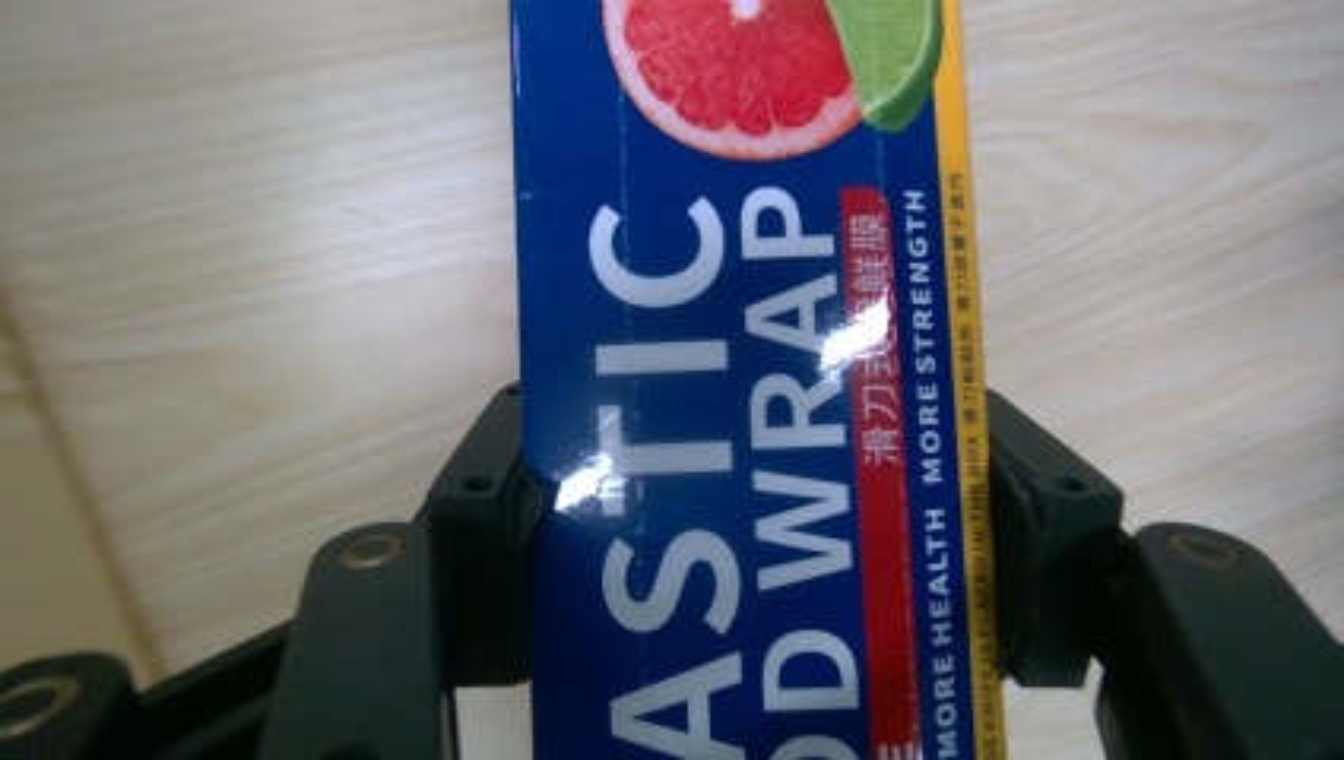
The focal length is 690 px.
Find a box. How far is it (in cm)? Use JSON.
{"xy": [759, 441], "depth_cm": 7.9}
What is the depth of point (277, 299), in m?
0.171
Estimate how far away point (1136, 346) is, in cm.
22.6
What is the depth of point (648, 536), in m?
0.078
